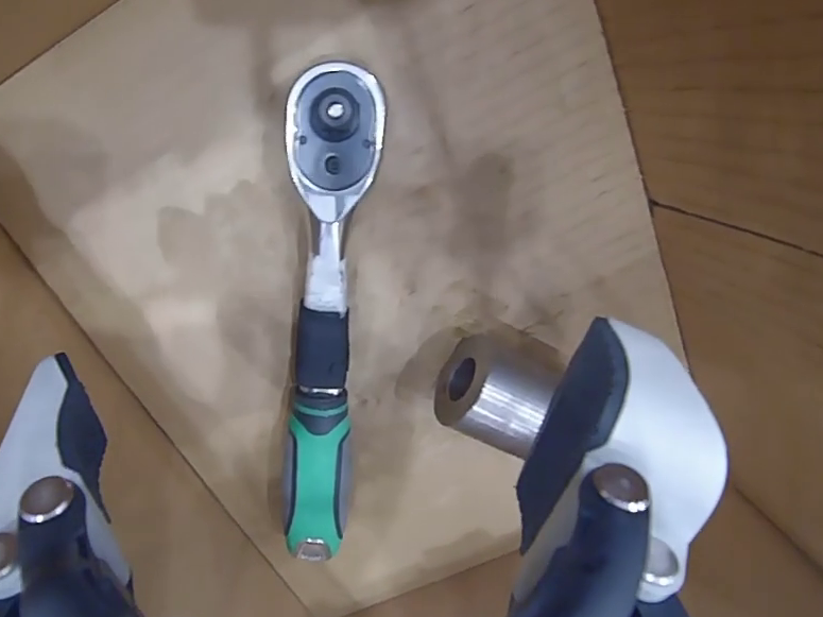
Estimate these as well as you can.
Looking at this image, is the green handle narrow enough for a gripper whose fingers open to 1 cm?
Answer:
no
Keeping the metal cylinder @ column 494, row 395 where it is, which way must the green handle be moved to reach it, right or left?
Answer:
right
